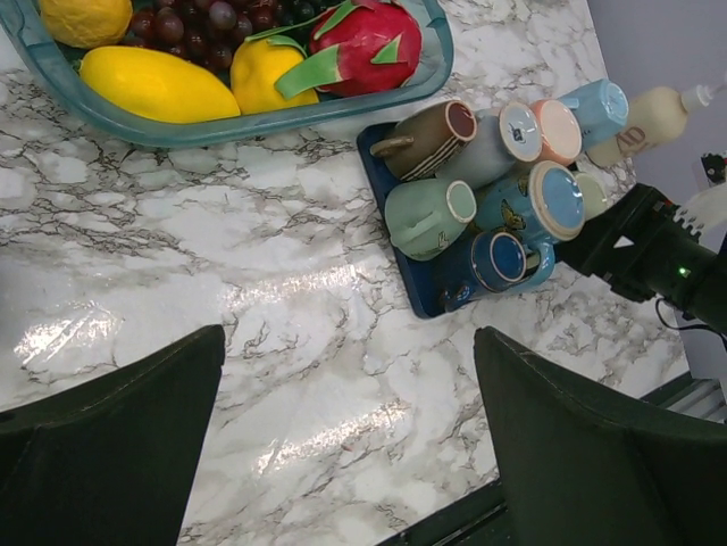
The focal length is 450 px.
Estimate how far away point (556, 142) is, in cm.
49.6
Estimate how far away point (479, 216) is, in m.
0.482
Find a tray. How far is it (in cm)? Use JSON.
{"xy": [49, 63], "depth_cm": 26.5}
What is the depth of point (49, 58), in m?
0.265
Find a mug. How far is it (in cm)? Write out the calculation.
Location: (429, 137)
Edge pixels: (391, 170), (466, 106)
Size in the image = √((466 - 391)² + (170 - 106)²) = 99 px
True size ≈ 9.6 cm
Depth = focal length · true size / size in the image = 450 · 9.6 / 99 = 43.6 cm
